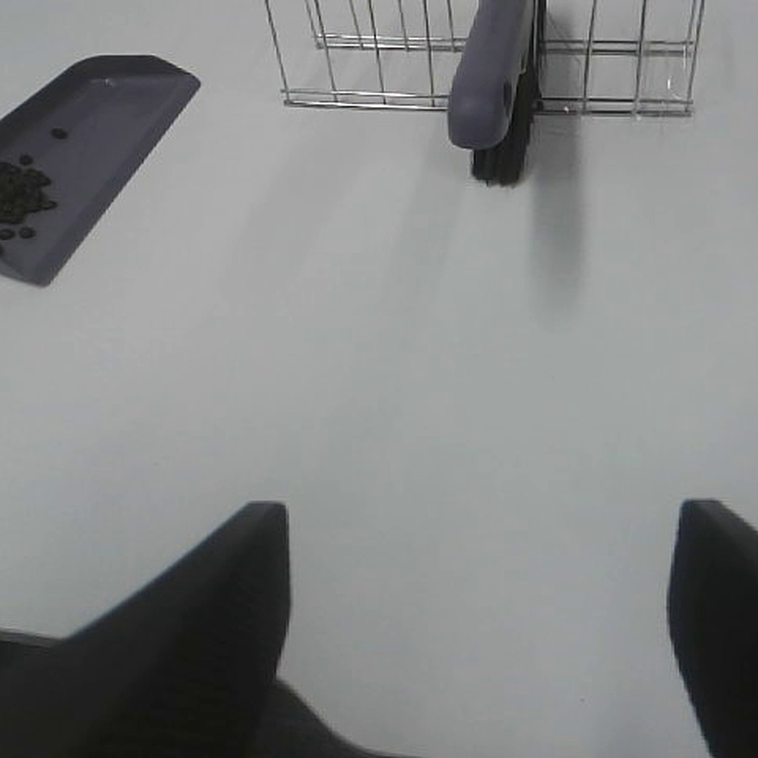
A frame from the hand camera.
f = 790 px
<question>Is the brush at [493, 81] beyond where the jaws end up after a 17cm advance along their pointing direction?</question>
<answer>Yep</answer>
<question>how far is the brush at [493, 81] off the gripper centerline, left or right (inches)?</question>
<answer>right: 0.5</answer>
